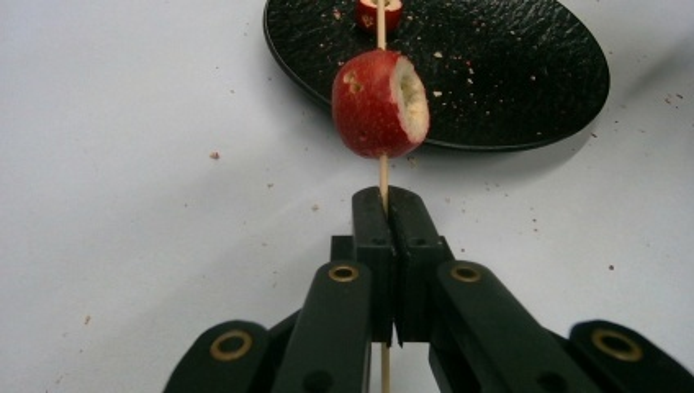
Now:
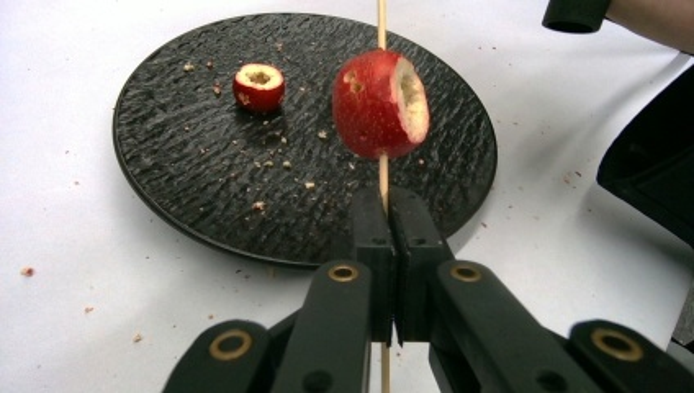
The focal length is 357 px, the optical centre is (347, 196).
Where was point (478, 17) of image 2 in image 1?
out of view
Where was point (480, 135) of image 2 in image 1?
[587, 54]
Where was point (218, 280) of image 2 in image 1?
[369, 168]
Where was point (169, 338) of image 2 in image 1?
[340, 208]
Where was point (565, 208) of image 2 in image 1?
[670, 125]
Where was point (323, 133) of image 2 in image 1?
[438, 53]
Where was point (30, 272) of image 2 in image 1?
[216, 156]
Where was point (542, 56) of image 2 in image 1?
out of view
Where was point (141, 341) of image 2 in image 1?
[318, 210]
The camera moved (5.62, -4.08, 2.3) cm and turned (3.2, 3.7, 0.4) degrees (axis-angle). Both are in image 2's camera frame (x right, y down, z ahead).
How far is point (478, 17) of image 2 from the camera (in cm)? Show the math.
Match in image 1: out of view, so can't triangulate
Depth by eye ≈ 36.3 cm
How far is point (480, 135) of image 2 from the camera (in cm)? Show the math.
Match in image 1: (587, 54)
Lens distortion: small
With the camera's turn undone = (587, 54) rotated by (-3.2, -3.7, -0.4) degrees = (550, 80)
Disparity in x = 550 − 480 = 70 px
Pixels from centre = 550 − 347 = 203 px
Depth = (focal length × move right − pixels from centre × move ahead) ÷ disparity = (357 × 5.62 − 203 × 2.3) ÷ 70 = (2006.34 − 466.9) ÷ 70 = 1539.44 ÷ 70 = 22.0 cm
